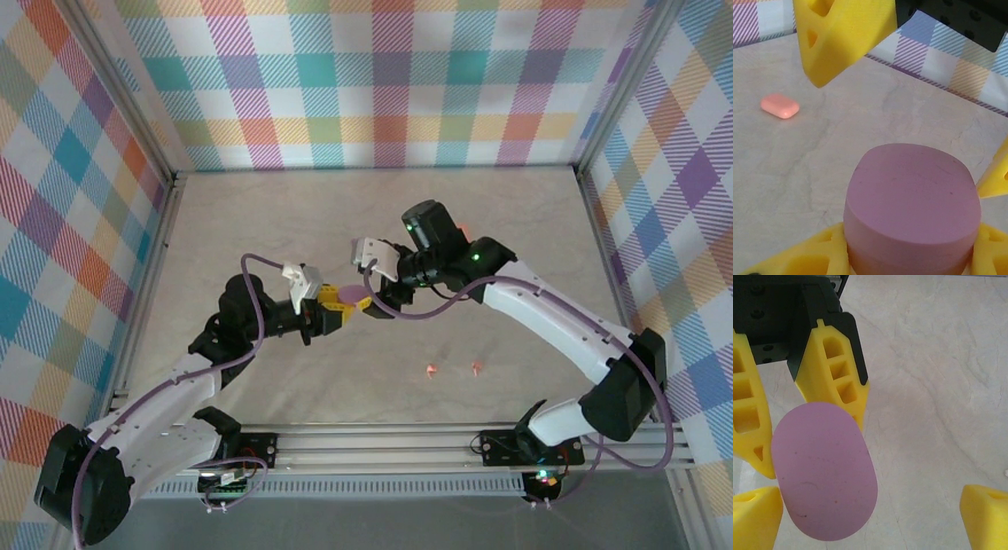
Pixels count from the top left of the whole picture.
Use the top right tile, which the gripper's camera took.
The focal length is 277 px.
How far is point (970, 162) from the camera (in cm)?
50.7
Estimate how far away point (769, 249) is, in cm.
29.3
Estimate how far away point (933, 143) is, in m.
0.52
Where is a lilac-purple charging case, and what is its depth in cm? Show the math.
Location: (911, 222)
Opposite edges: (845, 207), (976, 237)
Apparent size = sqrt((976 - 845)^2 + (237 - 207)^2) = 134 px
Physical size ≈ 3.4 cm
Depth = focal length * physical size / apparent size = 277 * 3.4 / 134 = 7.0 cm
